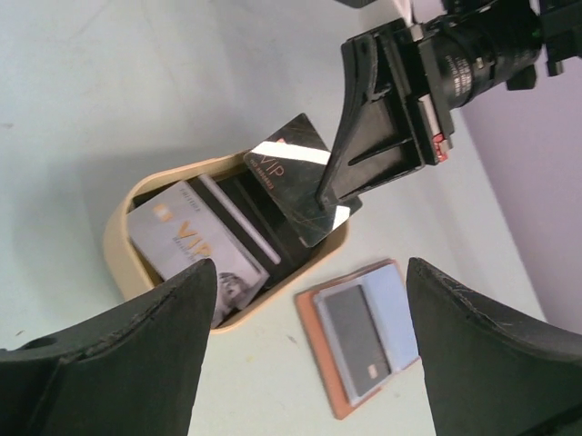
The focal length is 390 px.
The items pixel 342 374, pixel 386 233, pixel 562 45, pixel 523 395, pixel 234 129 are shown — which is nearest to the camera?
pixel 523 395

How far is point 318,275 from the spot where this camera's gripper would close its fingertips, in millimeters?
205

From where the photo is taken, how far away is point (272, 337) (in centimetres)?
29.6

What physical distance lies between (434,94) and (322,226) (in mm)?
119

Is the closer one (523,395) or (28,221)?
(523,395)

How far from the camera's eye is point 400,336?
0.379m

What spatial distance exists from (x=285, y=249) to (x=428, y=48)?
0.174 metres

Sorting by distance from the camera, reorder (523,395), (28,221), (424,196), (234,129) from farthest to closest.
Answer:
(424,196) → (234,129) → (28,221) → (523,395)

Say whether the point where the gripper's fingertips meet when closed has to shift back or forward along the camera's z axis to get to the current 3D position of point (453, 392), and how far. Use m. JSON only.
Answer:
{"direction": "back", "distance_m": 0.053}

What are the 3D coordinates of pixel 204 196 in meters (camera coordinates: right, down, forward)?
(-0.059, -0.015, 0.275)

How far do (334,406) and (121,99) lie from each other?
282mm

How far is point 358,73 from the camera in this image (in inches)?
10.58

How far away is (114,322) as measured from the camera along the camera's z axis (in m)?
0.088

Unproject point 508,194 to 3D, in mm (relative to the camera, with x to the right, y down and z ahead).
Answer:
(461, -49, 795)

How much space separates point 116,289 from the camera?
0.780 ft

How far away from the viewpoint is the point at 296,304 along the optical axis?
0.321 m

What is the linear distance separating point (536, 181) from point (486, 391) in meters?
0.823

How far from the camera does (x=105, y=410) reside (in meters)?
0.073

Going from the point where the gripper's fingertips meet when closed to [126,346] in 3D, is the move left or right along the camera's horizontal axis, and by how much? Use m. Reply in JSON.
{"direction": "left", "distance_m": 0.041}

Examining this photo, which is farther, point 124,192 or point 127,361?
point 124,192

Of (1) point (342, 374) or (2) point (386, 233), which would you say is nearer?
(1) point (342, 374)

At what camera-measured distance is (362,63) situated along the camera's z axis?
0.859ft

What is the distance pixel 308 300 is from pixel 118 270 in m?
0.159

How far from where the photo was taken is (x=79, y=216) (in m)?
0.239

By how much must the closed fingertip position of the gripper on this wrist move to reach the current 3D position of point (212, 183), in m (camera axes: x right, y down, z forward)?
(-0.063, -0.043, 0.132)

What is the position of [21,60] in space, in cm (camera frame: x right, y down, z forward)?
(-16.7, -9.8, 25.1)
